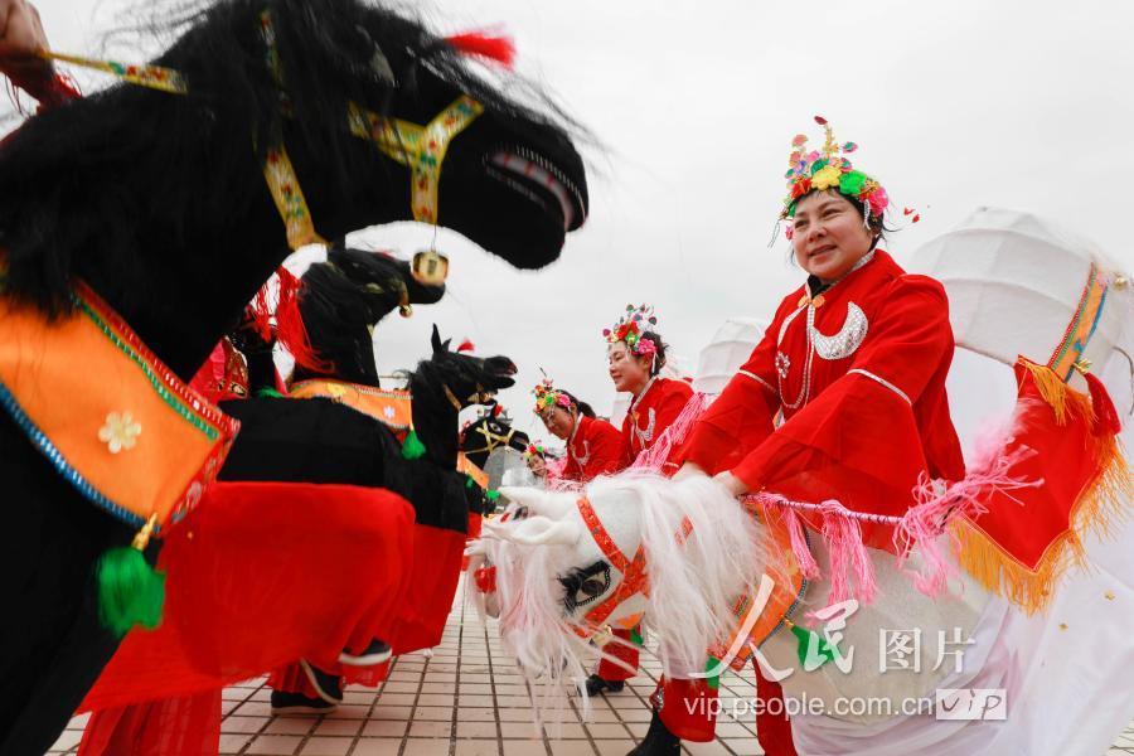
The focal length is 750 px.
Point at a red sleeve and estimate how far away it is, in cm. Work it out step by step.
Position in the image: (866, 412)
Edges: (805, 498), (944, 291)
Span in pixels = sqrt((944 - 805)^2 + (498 - 291)^2) = 249 px
Actual span ≈ 41.1 cm
Depth = focal length * actual span / span in pixels = 750 * 41.1 / 249 = 123.8 cm
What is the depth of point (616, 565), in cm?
114.1
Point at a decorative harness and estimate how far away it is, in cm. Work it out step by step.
Position in the image: (360, 124)
Edges: (43, 56), (440, 169)
Span in pixels = sqrt((440 - 43)^2 + (169 - 56)^2) = 413 px
Actual span ≈ 46.8 cm
Depth = focal length * actual span / span in pixels = 750 * 46.8 / 413 = 85.0 cm
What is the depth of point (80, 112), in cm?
79.1
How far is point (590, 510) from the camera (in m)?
1.158
